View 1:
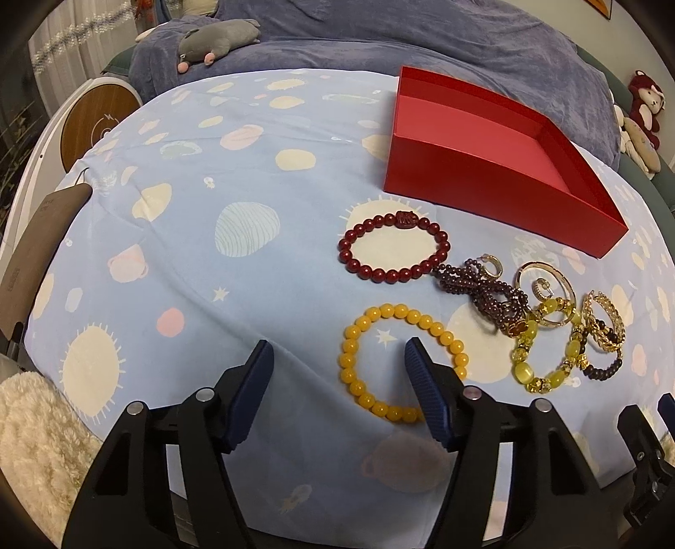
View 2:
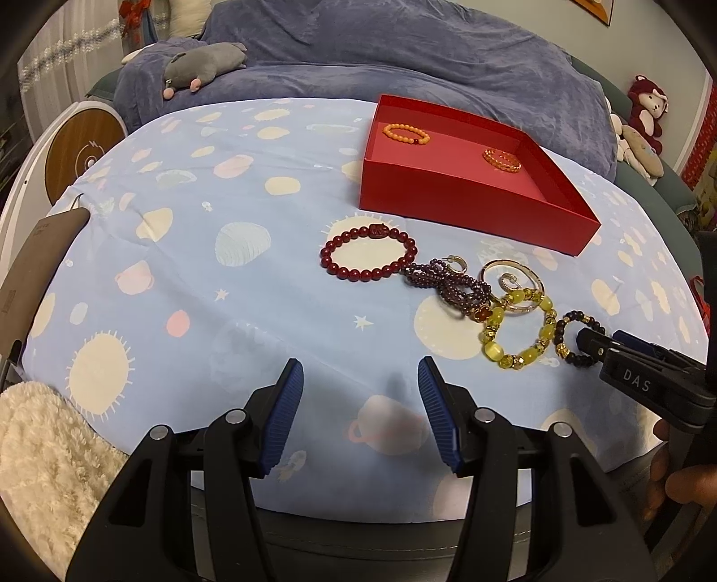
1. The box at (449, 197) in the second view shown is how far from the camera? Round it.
8 inches
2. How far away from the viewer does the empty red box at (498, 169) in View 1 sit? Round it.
5 inches
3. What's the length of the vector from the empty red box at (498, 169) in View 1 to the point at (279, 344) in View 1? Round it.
7 inches
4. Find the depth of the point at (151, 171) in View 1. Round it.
8 inches
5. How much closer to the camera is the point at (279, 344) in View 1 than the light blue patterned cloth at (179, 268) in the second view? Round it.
2 inches
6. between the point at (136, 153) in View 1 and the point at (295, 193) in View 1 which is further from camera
the point at (136, 153) in View 1
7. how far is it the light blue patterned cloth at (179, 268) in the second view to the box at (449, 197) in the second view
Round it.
9 inches
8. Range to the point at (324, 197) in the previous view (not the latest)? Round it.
7 inches
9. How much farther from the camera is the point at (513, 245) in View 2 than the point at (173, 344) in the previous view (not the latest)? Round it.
4 inches
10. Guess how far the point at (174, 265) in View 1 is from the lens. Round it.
6 inches
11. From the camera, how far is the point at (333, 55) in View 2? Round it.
36 inches
